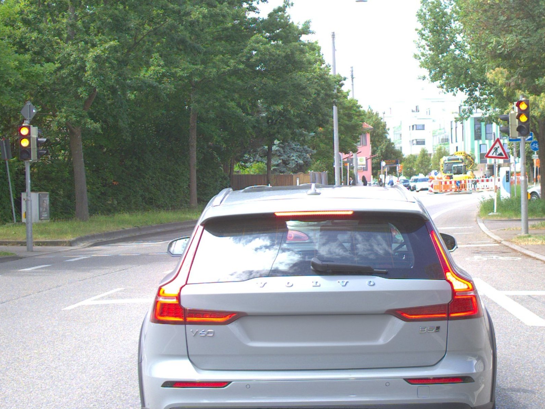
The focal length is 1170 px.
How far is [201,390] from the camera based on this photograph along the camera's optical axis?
5398 millimetres

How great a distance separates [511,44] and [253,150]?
4581 centimetres

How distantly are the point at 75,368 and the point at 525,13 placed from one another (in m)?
16.0

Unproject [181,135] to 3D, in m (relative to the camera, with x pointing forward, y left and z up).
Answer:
(57.10, 4.46, 3.35)

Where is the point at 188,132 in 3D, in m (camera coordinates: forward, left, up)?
(58.06, 4.19, 3.58)

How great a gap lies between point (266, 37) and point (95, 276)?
26091 millimetres

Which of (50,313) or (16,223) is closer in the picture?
(50,313)

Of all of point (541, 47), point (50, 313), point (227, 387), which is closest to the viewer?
point (227, 387)

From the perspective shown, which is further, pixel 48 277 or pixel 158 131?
pixel 158 131

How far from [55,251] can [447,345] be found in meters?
25.6

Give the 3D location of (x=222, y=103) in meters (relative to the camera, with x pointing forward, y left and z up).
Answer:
(47.09, 2.03, 4.05)

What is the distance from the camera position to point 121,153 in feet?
172

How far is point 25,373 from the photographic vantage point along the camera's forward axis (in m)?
9.83

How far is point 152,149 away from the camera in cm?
5348

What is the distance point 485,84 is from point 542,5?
15.9 metres

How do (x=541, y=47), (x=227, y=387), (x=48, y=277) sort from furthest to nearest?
(x=541, y=47) → (x=48, y=277) → (x=227, y=387)

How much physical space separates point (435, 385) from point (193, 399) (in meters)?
1.11

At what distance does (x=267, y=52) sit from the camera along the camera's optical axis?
46414 millimetres

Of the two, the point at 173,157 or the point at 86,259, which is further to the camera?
the point at 173,157

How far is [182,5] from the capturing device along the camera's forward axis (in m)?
34.1

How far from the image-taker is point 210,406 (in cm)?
541

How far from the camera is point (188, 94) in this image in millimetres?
51578

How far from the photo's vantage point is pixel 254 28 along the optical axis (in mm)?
49159
